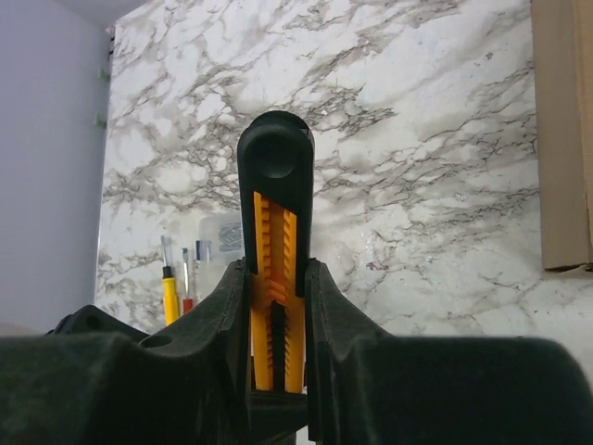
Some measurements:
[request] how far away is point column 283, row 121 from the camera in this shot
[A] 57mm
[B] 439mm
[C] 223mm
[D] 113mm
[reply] [D]
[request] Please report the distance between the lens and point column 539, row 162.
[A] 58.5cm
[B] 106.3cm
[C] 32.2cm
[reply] [C]
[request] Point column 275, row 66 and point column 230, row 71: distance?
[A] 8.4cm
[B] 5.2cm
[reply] [A]
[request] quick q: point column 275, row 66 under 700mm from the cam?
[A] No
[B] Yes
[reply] [B]
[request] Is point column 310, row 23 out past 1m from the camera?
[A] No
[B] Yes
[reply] [A]
